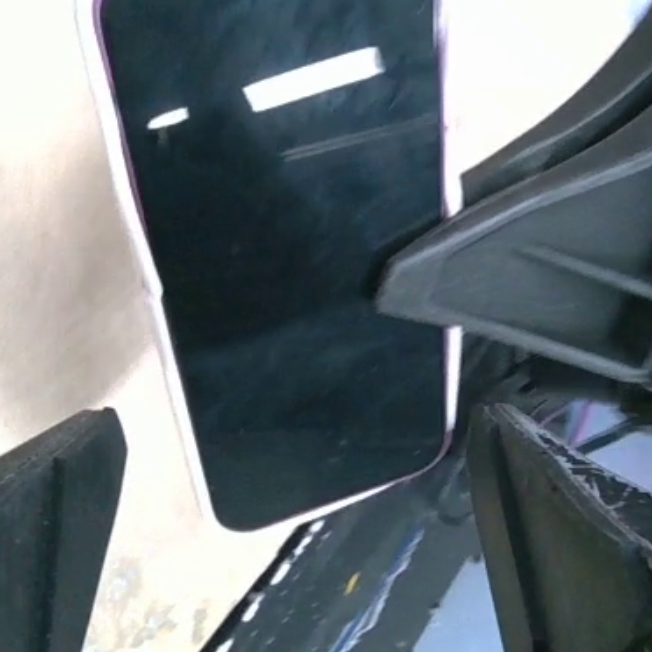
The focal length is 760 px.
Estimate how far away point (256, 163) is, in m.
0.160
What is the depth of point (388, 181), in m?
0.174
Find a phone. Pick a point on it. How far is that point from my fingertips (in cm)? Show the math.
Where the fingertips would meet: pixel (297, 422), depth: about 14.8 cm
Phone: pixel (267, 37), depth: about 15.0 cm
Ahead = object depth - fingertip depth = 15.0 - 14.8 = 0.2 cm
Right of the fingertips: about -0.6 cm
Down from the fingertips: about -7.6 cm
Distance = sqrt(ahead^2 + right^2 + down^2) = sqrt(0.2^2 + (-0.6)^2 + (-7.6)^2) = 7.6 cm
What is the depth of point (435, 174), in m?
0.178
